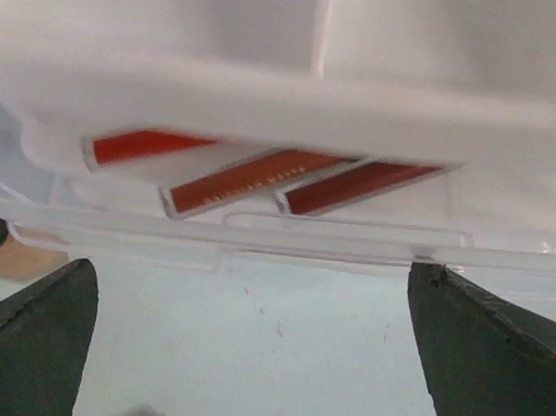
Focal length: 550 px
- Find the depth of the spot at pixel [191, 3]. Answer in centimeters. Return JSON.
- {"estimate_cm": 13.5}
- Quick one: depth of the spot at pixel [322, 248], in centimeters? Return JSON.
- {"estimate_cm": 32.8}
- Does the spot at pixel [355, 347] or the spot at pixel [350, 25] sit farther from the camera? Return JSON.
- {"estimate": "spot at pixel [355, 347]"}
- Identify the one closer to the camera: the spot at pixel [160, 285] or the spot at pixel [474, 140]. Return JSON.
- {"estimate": "spot at pixel [474, 140]"}
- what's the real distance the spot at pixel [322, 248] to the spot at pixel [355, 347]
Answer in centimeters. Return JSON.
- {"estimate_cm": 6.1}
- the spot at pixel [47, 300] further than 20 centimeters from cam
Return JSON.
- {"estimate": false}
